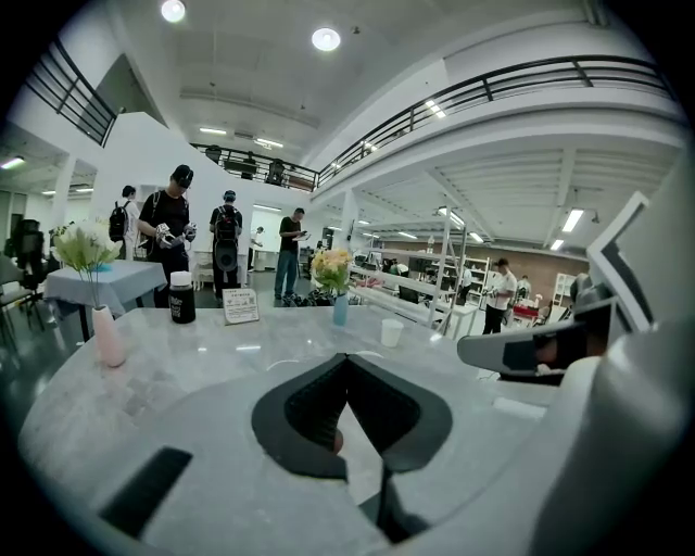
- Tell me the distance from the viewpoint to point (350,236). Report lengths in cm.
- 322.7 centimetres.
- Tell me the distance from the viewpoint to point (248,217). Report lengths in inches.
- Roughly 120.8 inches.
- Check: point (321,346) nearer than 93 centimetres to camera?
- Yes
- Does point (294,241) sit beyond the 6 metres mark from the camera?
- No
